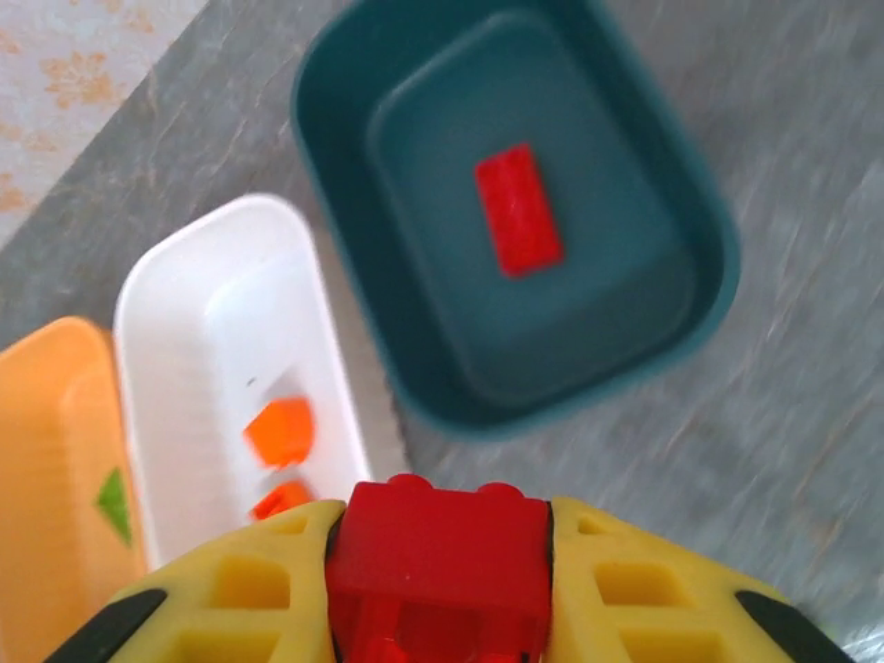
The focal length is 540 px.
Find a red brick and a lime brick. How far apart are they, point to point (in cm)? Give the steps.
Red brick: pixel (441, 531), depth ≈ 7.2 cm
Lime brick: pixel (115, 500), depth ≈ 40.4 cm
Difference in the image plane ≈ 27.1 cm
Depth difference = 40.4 − 7.2 = 33.2 cm
Total distance = √(difference in the image plane² + depth difference²) = √(27.1² + 33.2²) = 42.9 cm
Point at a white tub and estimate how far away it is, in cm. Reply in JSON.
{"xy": [209, 319], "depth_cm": 39.1}
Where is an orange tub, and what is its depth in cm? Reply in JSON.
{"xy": [55, 442], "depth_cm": 43.9}
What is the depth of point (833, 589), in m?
0.235
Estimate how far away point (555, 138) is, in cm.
30.2
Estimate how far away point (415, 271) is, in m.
0.322
